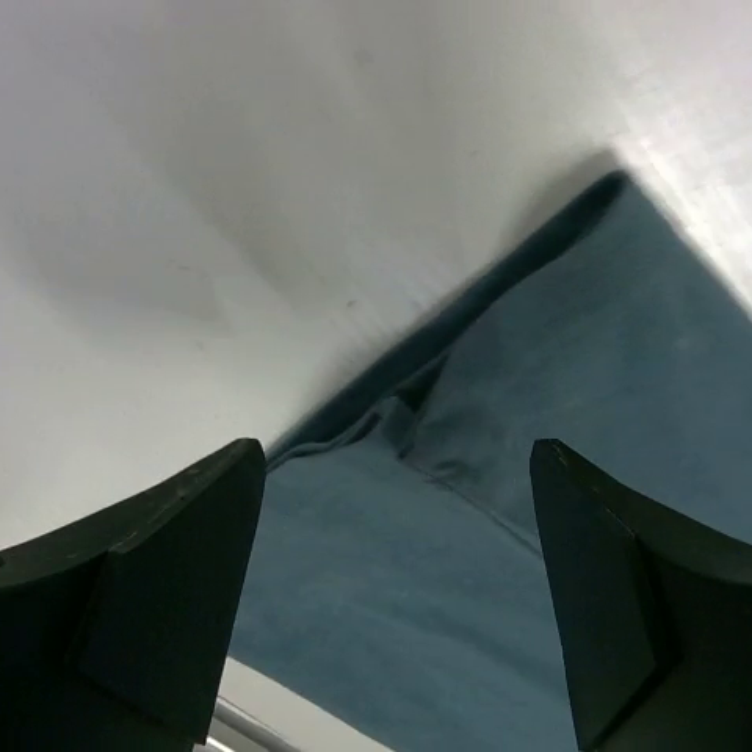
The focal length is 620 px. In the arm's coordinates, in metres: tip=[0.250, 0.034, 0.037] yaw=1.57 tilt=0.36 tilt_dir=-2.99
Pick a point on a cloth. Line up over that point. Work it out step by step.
Cloth: pixel (395, 602)
Going straight down, the gripper lands at: (399, 371)
Offset right in the image ≈ -0.003 m
Offset up in the image ≈ -0.099 m
Image right, in the arm's axes = (cos(yaw), sin(yaw)) = (cos(1.57), sin(1.57)) = (0.001, 1.000)
Image up, in the arm's axes = (-sin(yaw), cos(yaw)) = (-1.000, 0.001)
Move = offset right × image right + offset up × image up = -0.003 × (0.001, 1.000) + (-0.099) × (-1.000, 0.001) = (0.099, -0.003) m
New position = tip + move = (0.250, 0.034) + (0.099, -0.003) = (0.349, 0.031) m
Length of the move = √(0.099² + (-0.003)²) = 0.099 m
Lined up already (within 0.02 m)? 0.099 ≥ 0.02, so no
